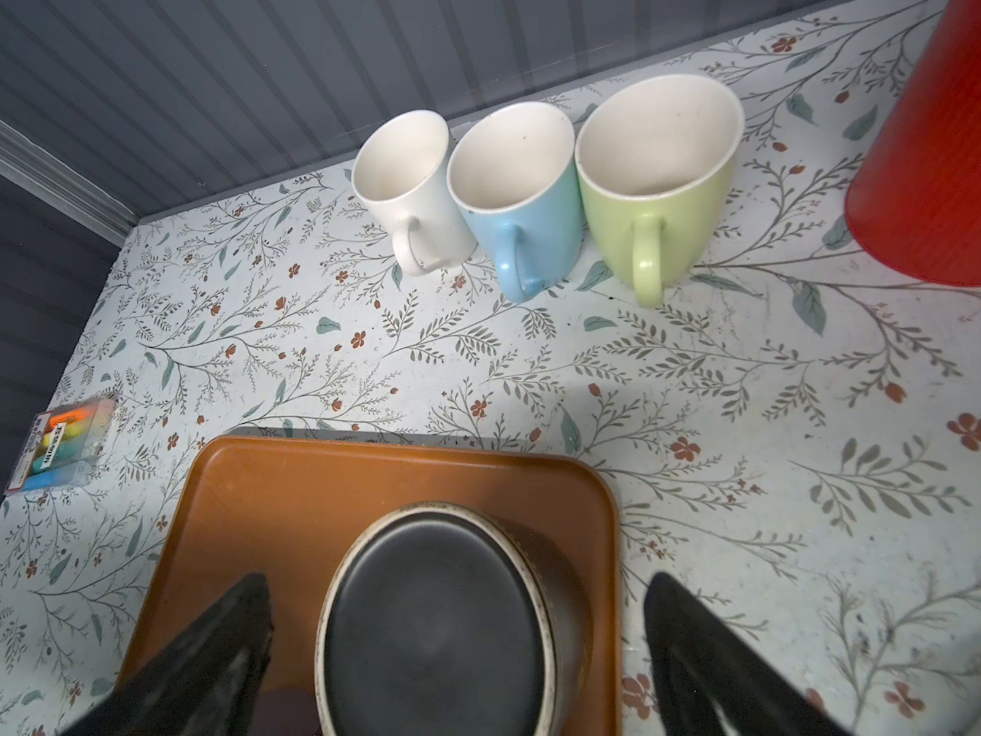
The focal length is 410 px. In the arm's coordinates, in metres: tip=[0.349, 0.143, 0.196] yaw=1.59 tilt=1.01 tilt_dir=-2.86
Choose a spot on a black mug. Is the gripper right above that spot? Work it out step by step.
Black mug: pixel (438, 624)
Where the gripper would land: (526, 593)
Offset right in the image ≈ -0.037 m
Offset up in the image ≈ -0.009 m
Image right, in the arm's axes = (cos(yaw), sin(yaw)) = (cos(1.59), sin(1.59)) = (-0.019, 1.000)
Image up, in the arm's axes = (-sin(yaw), cos(yaw)) = (-1.000, -0.019)
Move = offset right · image right + offset up · image up = -0.037 · (-0.019, 1.000) + (-0.009) · (-1.000, -0.019) = (0.010, -0.037) m
Target = tip + move = (0.349, 0.143) + (0.010, -0.037) = (0.359, 0.106) m
Distance to move = √(0.010² + (-0.037)²) = 0.038 m
Lined up (within 0.02 m)? 0.038 ≥ 0.02, so no
